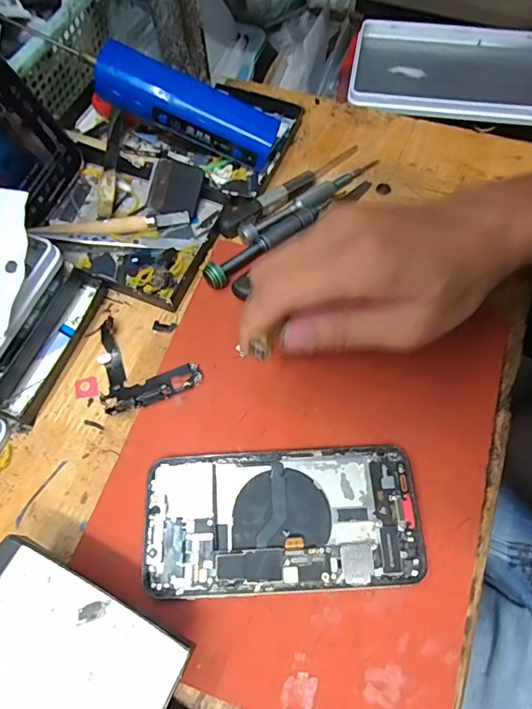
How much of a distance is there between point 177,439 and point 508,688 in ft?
0.908

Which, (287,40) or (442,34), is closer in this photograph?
(442,34)

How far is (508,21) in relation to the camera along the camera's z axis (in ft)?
1.389

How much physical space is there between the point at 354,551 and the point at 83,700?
5.59 inches

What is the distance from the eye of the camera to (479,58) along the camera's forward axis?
0.414 metres

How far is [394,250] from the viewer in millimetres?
199

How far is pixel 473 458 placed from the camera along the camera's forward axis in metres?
0.260

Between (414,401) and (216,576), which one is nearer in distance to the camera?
(216,576)

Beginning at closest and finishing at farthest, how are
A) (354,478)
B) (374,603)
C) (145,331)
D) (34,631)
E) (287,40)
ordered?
(34,631) < (374,603) < (354,478) < (145,331) < (287,40)

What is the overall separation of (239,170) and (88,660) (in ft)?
1.059

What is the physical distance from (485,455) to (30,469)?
26.8 centimetres

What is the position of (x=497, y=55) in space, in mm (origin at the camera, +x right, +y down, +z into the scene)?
(210, -272, 409)

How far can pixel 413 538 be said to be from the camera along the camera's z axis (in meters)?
0.238

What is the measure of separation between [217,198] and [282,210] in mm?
50

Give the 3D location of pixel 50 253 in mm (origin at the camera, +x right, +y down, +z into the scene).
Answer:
(-136, -63, 284)

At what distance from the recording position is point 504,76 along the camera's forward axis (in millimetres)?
418

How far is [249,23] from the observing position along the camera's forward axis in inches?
22.65

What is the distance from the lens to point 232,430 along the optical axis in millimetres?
271

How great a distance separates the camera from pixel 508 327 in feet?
0.969

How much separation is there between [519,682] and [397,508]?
18.0 cm

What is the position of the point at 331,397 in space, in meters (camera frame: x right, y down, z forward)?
(0.040, 0.026, 0.273)

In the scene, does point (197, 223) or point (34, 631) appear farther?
point (197, 223)

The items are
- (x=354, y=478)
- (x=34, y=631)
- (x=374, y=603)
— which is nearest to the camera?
(x=34, y=631)
